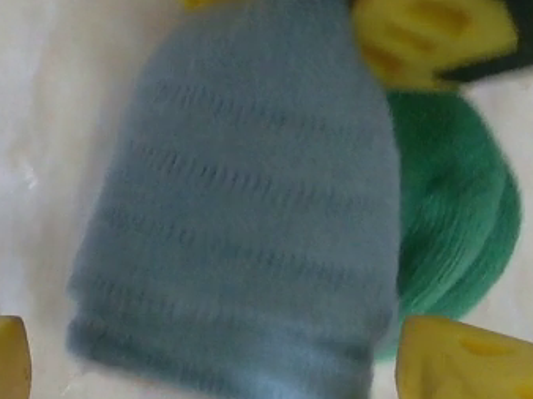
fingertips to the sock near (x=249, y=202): 1 in.
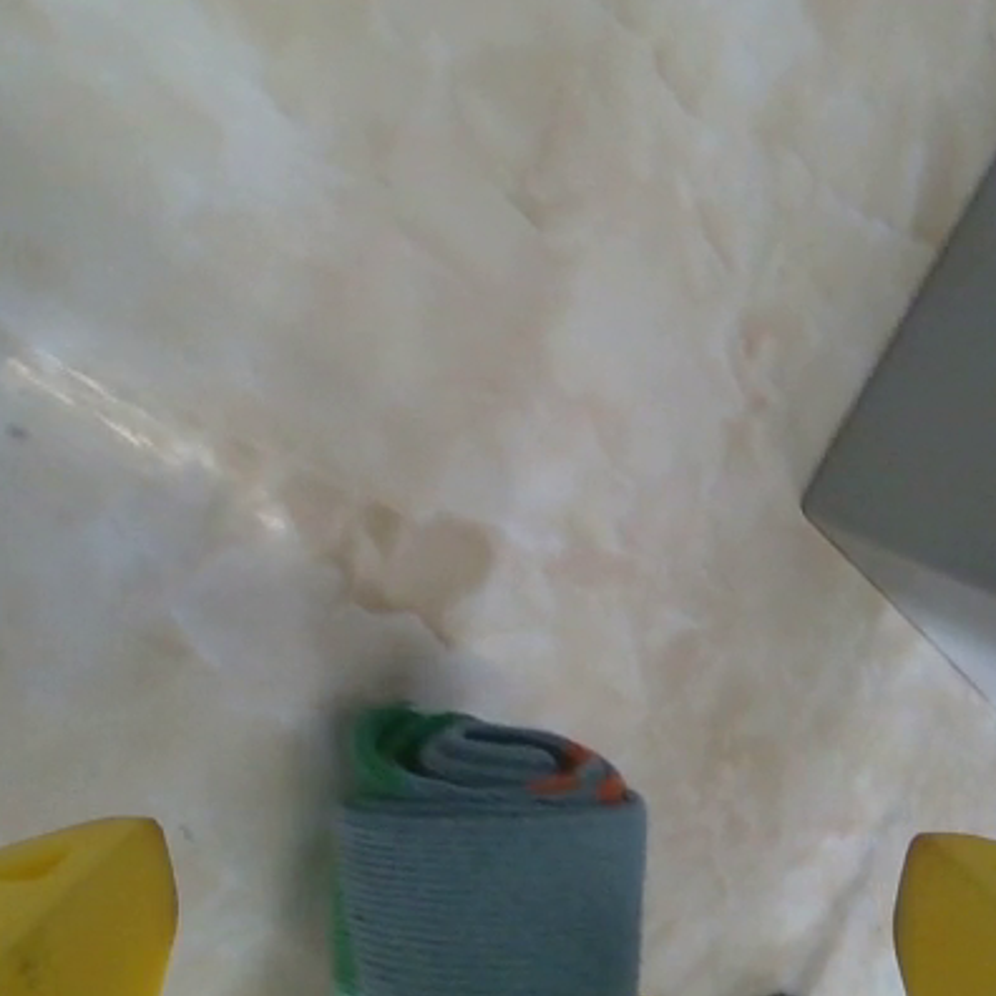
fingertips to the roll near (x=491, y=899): 3 in.
